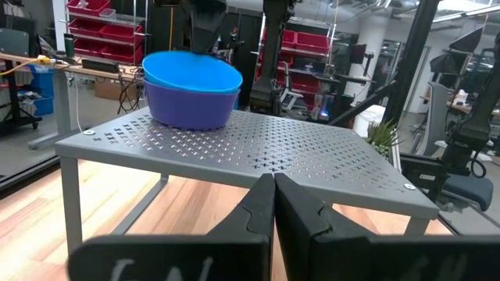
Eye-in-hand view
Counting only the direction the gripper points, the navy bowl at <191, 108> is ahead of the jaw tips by 0.162 metres.
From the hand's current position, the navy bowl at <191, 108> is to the left.
